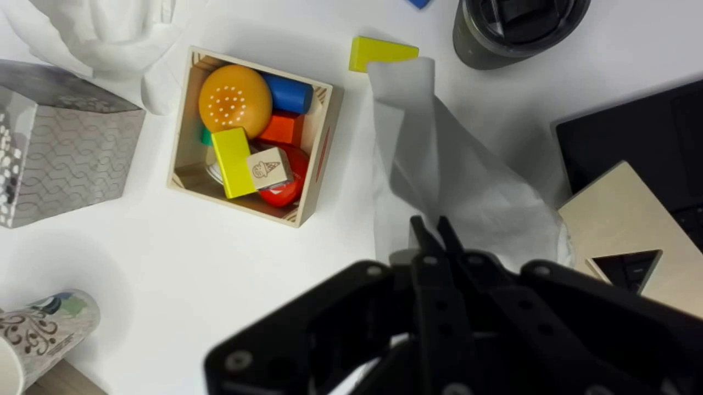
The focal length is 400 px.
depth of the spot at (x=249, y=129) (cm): 36
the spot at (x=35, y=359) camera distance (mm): 387
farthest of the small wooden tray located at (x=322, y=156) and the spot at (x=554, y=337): small wooden tray located at (x=322, y=156)
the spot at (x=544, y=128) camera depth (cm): 37
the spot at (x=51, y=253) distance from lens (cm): 47
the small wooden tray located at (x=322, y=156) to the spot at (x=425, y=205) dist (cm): 22
